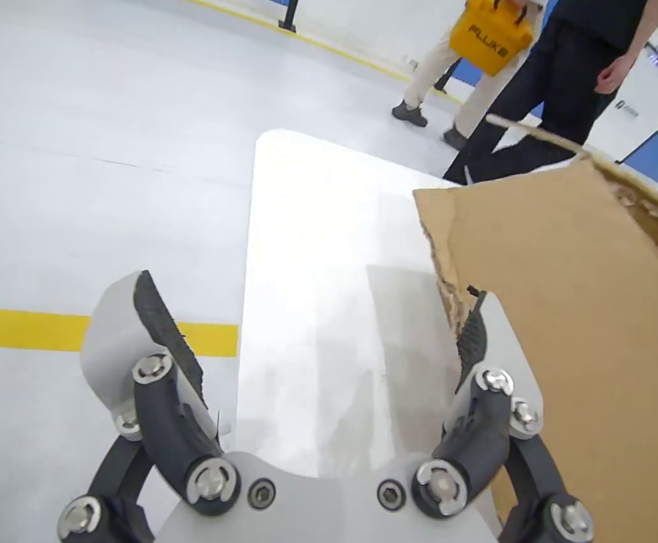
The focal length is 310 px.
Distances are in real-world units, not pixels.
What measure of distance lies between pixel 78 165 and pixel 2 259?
405mm

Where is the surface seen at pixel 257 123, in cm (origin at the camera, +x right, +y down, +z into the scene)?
(-34.5, -71.8, 149.6)

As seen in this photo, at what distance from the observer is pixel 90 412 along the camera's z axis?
2.133 ft

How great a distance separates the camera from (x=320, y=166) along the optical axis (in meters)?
0.347

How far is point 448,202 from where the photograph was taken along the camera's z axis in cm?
18.5

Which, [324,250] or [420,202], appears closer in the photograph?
[420,202]

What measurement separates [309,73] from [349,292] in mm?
2206

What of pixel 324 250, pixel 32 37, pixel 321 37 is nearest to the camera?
pixel 324 250

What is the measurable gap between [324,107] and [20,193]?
5.023 ft

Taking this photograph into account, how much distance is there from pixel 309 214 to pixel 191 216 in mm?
892

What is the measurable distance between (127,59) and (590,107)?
6.597ft

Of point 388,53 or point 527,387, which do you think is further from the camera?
point 388,53

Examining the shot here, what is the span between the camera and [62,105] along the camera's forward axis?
3.589ft

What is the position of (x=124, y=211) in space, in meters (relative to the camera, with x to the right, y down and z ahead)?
(-0.654, -0.192, 0.960)

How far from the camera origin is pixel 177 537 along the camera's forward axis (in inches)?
1.99

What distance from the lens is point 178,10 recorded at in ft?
6.073

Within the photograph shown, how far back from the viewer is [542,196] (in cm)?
18.1

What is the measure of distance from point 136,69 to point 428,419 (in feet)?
5.991

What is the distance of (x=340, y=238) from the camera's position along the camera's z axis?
0.965 ft

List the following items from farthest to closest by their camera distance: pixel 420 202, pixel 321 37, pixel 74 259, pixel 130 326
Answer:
pixel 321 37, pixel 74 259, pixel 420 202, pixel 130 326

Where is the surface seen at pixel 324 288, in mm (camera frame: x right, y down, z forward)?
(-4, 14, 253)

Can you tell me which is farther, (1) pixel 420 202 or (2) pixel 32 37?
(2) pixel 32 37

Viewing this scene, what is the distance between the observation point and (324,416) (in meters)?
0.195
